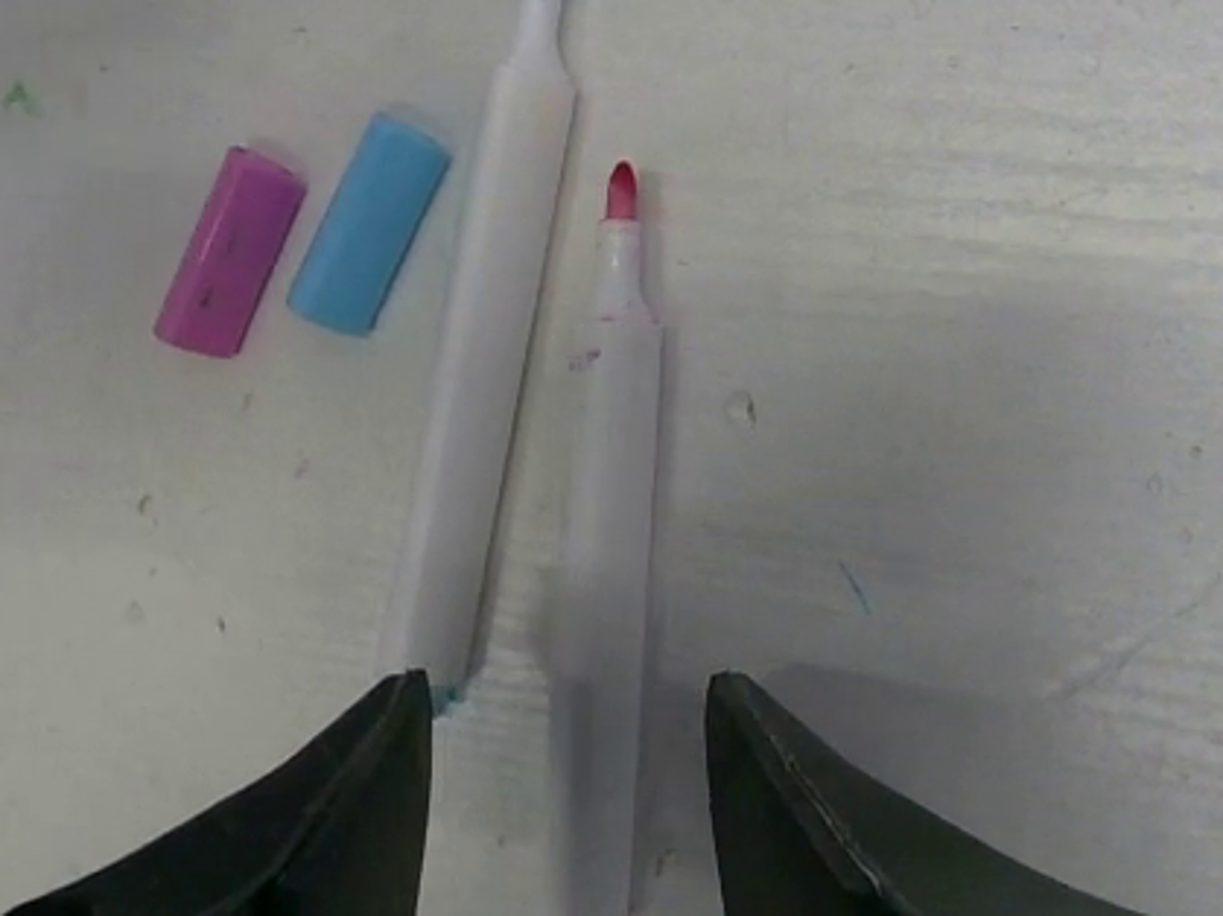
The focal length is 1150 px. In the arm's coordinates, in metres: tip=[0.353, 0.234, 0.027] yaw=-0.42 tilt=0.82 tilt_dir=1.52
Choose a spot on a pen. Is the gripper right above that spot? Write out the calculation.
Pen: at (596, 631)
Spot straight below the gripper: (596, 637)
Error right in the picture ≈ 0.001 m
Error up in the picture ≈ 0.000 m
Picture right, in the arm's axes = (cos(yaw), sin(yaw)) = (cos(-0.42), sin(-0.42)) = (0.913, -0.408)
Picture up, in the arm's axes = (-sin(yaw), cos(yaw)) = (0.408, 0.913)
Move = error right × picture right + error up × picture up = 0.001 × (0.913, -0.408) + 0.000 × (0.408, 0.913) = (0.001, 0.000) m
Goal = tip + move = (0.353, 0.234) + (0.001, 0.000) = (0.354, 0.234) m
Distance to move = √(0.001² + 0.000²) = 0.001 m
Lined up (within 0.02 m)? 0.001 < 0.02, so yes
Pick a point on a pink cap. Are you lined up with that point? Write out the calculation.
Pink cap: at (252, 205)
Spot straight below the gripper: (596, 637)
Error right in the picture ≈ -0.052 m
Error up in the picture ≈ 0.060 m
Picture right, in the arm's axes = (cos(yaw), sin(yaw)) = (cos(-0.42), sin(-0.42)) = (0.913, -0.408)
Picture up, in the arm's axes = (-sin(yaw), cos(yaw)) = (0.408, 0.913)
Move = error right × picture right + error up × picture up = -0.052 × (0.913, -0.408) + 0.060 × (0.408, 0.913) = (-0.023, 0.076) m
Goal = tip + move = (0.353, 0.234) + (-0.023, 0.076) = (0.330, 0.310) m
Distance to move = √((-0.023)² + 0.076²) = 0.079 m
Lined up (within 0.02 m)? 0.079 ≥ 0.02, so no
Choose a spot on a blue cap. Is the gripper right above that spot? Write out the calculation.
Blue cap: at (389, 185)
Spot straight below the gripper: (596, 637)
Error right in the picture ≈ -0.029 m
Error up in the picture ≈ 0.062 m
Picture right, in the arm's axes = (cos(yaw), sin(yaw)) = (cos(-0.42), sin(-0.42)) = (0.913, -0.408)
Picture up, in the arm's axes = (-sin(yaw), cos(yaw)) = (0.408, 0.913)
Move = error right × picture right + error up × picture up = -0.029 × (0.913, -0.408) + 0.062 × (0.408, 0.913) = (-0.001, 0.068) m
Goal = tip + move = (0.353, 0.234) + (-0.001, 0.068) = (0.352, 0.302) m
Distance to move = √((-0.001)² + 0.068²) = 0.068 m
Lined up (within 0.02 m)? 0.068 ≥ 0.02, so no
